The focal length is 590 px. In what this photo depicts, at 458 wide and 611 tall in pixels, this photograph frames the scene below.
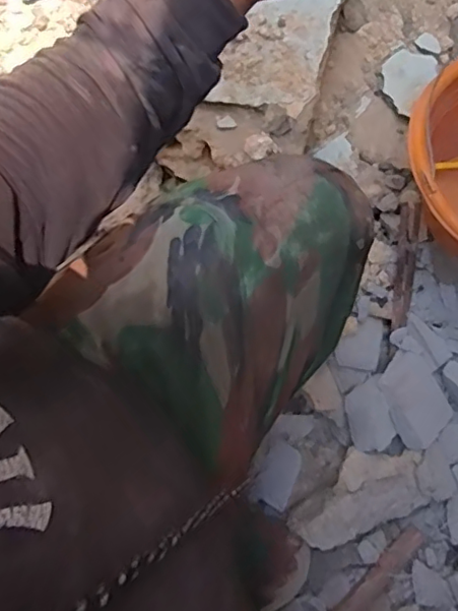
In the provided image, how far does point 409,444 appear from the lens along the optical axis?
767 millimetres

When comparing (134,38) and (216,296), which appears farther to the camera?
(216,296)

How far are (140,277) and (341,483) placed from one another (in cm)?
43.4

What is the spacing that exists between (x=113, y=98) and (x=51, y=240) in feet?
0.344

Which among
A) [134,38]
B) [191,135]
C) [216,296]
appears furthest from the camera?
[191,135]

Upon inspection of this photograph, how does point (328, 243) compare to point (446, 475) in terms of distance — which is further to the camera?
point (446, 475)

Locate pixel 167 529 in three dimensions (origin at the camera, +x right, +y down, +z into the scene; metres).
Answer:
(-0.029, 0.118, 0.348)

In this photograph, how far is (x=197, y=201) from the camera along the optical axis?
0.493 m

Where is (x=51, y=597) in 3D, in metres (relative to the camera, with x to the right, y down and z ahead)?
(-0.061, 0.103, 0.244)

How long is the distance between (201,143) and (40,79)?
33.9cm

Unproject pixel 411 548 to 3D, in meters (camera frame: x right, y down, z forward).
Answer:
(0.239, 0.305, 0.764)

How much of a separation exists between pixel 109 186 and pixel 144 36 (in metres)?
0.109

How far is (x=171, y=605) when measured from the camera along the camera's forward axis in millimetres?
342

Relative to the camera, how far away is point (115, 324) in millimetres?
482

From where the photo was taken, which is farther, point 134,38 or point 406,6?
point 406,6

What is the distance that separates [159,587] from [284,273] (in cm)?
23.5

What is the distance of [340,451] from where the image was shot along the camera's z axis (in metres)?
0.833

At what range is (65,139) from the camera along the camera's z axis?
0.406 m

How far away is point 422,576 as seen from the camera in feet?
2.582

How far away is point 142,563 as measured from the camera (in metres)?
0.311

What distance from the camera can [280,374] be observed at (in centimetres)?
49.3

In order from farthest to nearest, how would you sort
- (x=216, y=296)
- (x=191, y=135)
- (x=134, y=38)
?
(x=191, y=135) > (x=216, y=296) > (x=134, y=38)

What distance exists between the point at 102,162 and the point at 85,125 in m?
0.027
